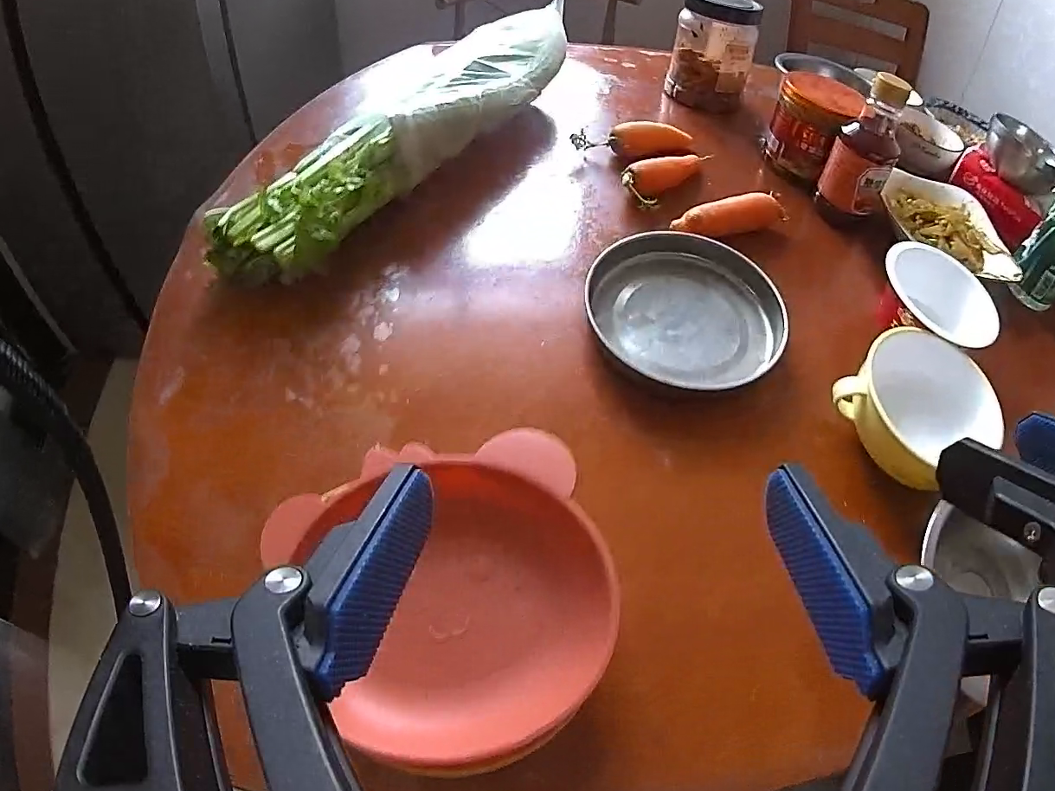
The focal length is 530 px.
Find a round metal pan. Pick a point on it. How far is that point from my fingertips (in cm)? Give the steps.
Where the fingertips would meet: at (603, 466), depth ≈ 13.1 cm
Round metal pan: at (685, 322), depth ≈ 36.3 cm
Forward = object depth − fingertip depth = 36.3 − 13.1 = 23.2 cm
Right of the fingertips ≈ 5.7 cm
Down from the fingertips ≈ -3.9 cm
Straight-line distance = √(forward² + right² + down²) = √(23.2² + 5.7² + (-3.9)²) = 24.2 cm
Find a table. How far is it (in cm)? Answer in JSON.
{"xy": [480, 331], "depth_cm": 33.8}
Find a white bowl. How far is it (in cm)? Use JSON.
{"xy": [943, 296], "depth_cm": 38.8}
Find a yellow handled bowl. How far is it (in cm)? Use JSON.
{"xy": [926, 404], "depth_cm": 32.3}
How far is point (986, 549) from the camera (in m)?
0.26
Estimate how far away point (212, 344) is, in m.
0.30
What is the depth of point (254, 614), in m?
0.06
